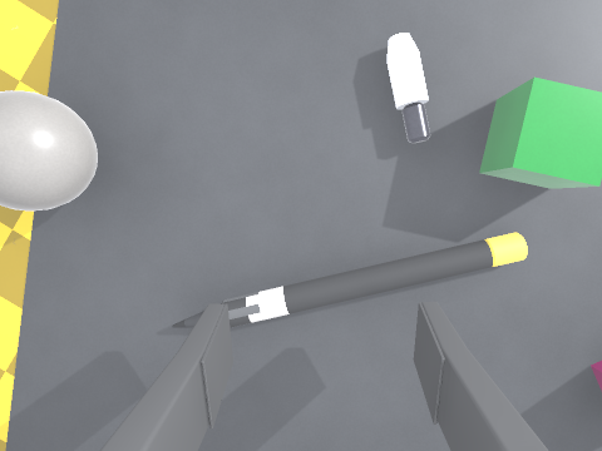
Q1. Robot hand: nearer to the ball or to the pen?
A1. the pen

Q2. Left or right: where is the point at [501, 238] relative to the jaws?
A2. right

Q3. On the wrist camera, does the arm need to shift up or down to be pointed dead at the cube near [551, 134]?
A3. up

Q4. how to center the jaws on the plug? left or right, up or down, how much
No need to be exact.
A4. right by 31 mm / up by 75 mm

Q5. What planar nudge makes the fingers point straight at the point at [5, 246]? No need to be exact.
A5. left by 125 mm / up by 15 mm

Q6. Compute the displacement from the fingertips to the point at [289, 41] in the end-effector frame. No need to be exact.
A6. left by 12 mm / up by 90 mm / forward by 60 mm

